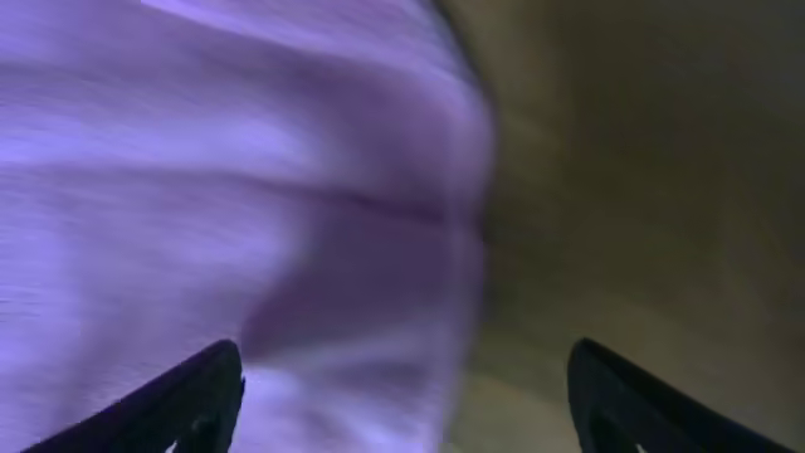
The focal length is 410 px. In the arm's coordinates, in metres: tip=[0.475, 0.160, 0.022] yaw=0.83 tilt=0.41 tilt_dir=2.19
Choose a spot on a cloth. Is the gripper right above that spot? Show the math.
Cloth: at (227, 189)
Spot straight below the gripper: (389, 335)
Gap right in the picture ≈ -0.048 m
Gap up in the picture ≈ 0.045 m
Picture right, in the arm's axes = (cos(yaw), sin(yaw)) = (cos(0.83), sin(0.83)) = (0.675, 0.738)
Picture up, in the arm's axes = (-sin(yaw), cos(yaw)) = (-0.738, 0.675)
Move = gap right × picture right + gap up × picture up = -0.048 × (0.675, 0.738) + 0.045 × (-0.738, 0.675) = (-0.066, -0.005) m
Target = tip + move = (0.475, 0.160) + (-0.066, -0.005) = (0.409, 0.155) m
Distance to move = √((-0.066)² + (-0.005)²) = 0.066 m
Lined up (within 0.02 m)? 0.066 ≥ 0.02, so no
